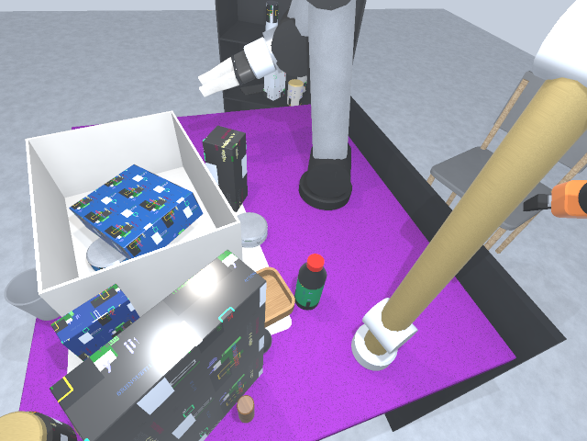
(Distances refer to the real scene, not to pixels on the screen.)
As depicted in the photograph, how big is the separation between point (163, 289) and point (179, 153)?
0.422 m

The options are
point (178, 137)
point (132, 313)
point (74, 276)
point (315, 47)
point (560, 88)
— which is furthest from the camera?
point (178, 137)

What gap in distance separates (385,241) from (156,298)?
523mm

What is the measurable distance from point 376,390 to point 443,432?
2.986ft

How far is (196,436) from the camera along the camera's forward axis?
0.439 m

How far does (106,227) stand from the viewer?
59.2 cm

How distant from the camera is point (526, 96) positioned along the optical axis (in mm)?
1415

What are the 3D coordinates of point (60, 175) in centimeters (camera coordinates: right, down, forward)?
(-53.8, -10.5, 73.6)

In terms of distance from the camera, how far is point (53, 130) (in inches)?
86.54

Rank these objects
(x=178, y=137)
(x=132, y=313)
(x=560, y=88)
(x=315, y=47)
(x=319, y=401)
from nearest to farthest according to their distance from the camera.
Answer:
(x=560, y=88)
(x=132, y=313)
(x=319, y=401)
(x=315, y=47)
(x=178, y=137)

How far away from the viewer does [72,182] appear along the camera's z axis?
76.2 centimetres

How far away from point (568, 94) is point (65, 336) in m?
0.581

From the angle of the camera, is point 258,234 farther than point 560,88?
Yes

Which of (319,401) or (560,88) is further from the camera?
(319,401)

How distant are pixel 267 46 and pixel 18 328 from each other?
4.897ft

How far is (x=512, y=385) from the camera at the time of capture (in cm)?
132.4

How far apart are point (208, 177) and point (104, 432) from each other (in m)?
0.474

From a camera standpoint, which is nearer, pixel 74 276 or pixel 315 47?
pixel 315 47

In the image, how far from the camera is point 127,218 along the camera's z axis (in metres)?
0.601

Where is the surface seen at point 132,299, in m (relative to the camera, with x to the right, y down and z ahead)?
(-0.276, 0.135, 0.547)

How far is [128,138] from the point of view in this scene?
758mm

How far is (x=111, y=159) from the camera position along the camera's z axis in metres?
0.772

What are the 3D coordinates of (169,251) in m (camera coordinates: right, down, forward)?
(-0.200, 0.049, 0.512)
